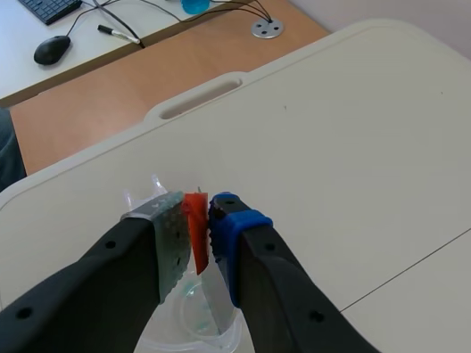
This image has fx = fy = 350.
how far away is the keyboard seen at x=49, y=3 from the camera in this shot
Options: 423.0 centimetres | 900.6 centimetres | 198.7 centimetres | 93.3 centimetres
93.3 centimetres
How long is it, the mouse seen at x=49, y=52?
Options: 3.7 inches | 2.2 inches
3.7 inches
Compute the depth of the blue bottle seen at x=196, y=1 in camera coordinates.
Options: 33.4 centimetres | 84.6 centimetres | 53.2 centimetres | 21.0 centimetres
84.6 centimetres
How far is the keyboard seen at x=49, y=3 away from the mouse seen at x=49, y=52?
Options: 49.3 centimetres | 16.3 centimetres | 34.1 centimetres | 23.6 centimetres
23.6 centimetres
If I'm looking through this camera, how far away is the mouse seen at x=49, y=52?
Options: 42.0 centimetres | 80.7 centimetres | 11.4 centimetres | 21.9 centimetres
80.7 centimetres
